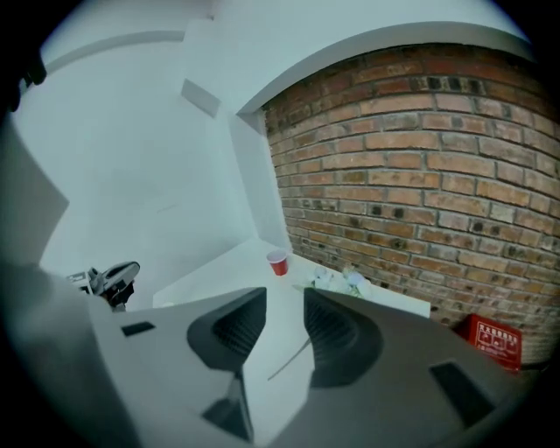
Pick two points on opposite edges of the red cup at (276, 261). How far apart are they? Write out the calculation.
Actual span: about 8.4 cm
Opposite edges: (276, 250), (278, 274)
Apparent span = sqrt((278 - 276)^2 + (274 - 250)^2) = 24 px
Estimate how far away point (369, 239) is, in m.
0.48
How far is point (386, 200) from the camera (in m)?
0.39
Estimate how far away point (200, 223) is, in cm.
62.5
